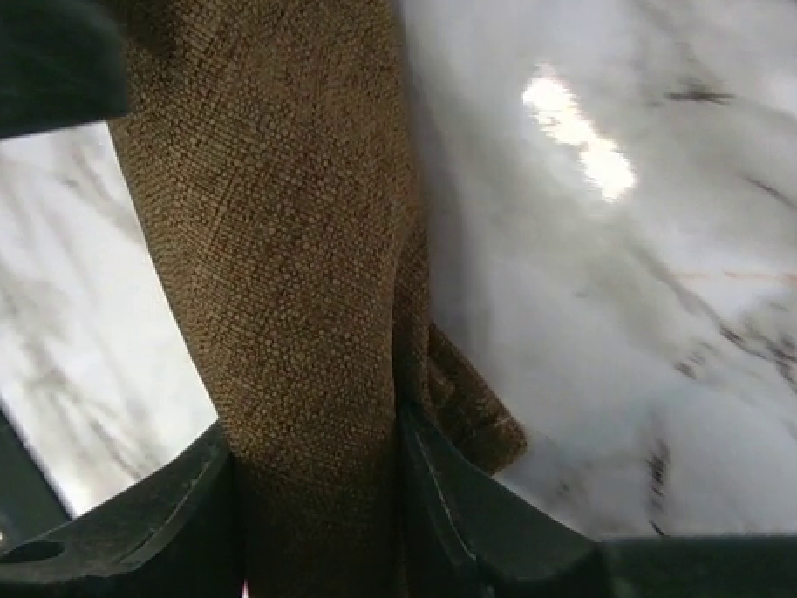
Operator: Is 5 cm more than the distance from the fingertips to the cloth at x=264, y=143? (yes/no)
Robot: no
